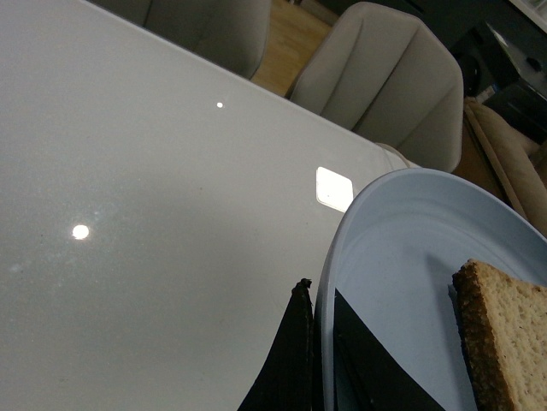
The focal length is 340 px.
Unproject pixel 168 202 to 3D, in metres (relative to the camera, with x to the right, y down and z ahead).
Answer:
(-0.120, -0.009, 0.394)

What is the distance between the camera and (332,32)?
2.319 ft

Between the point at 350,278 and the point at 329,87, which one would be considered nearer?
the point at 350,278

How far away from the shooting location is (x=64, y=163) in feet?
1.174

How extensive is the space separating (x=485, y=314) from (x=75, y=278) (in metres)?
0.310

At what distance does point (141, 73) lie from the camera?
48.9cm

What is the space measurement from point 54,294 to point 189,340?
0.405ft

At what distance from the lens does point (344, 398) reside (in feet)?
0.236

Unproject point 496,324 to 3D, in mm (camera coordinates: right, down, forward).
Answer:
(86, 44, 131)

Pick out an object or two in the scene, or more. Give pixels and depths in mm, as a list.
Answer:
- pale blue plate (401,257): 146 mm

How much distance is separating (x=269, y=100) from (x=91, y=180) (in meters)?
0.348

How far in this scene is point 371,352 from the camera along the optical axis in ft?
0.233

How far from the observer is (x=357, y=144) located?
671 mm

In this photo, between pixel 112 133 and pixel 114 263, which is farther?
pixel 112 133

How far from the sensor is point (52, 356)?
26.5 cm

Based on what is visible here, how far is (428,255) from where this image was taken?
15.5 centimetres

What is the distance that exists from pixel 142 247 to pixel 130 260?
0.061ft

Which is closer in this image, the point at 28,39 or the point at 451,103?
the point at 28,39
